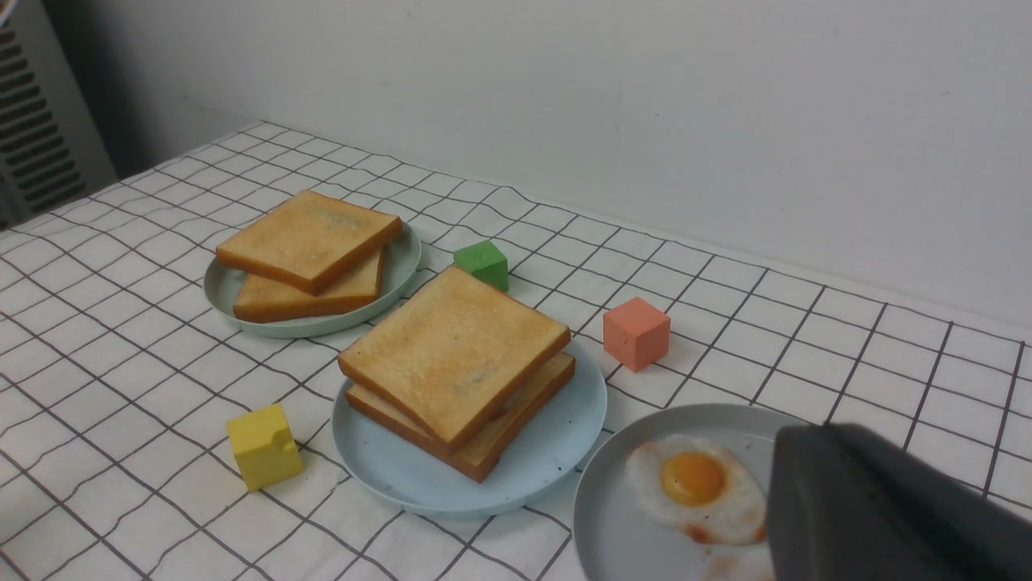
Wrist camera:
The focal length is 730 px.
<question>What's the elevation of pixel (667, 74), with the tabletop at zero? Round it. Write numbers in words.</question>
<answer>Fifteen centimetres</answer>
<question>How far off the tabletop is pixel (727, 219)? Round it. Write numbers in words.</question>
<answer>Three centimetres</answer>
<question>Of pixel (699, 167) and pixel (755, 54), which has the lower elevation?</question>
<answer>Pixel (699, 167)</answer>
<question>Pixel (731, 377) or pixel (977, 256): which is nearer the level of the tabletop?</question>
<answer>Pixel (731, 377)</answer>
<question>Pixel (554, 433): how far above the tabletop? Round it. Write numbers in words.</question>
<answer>Zero centimetres</answer>
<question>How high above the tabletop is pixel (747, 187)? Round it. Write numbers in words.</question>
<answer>Seven centimetres</answer>
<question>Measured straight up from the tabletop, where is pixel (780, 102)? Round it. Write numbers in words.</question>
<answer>Fourteen centimetres</answer>
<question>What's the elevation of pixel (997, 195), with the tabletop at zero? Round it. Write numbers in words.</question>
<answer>Ten centimetres</answer>
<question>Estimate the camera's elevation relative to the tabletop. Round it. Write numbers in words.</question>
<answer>Thirty-six centimetres</answer>
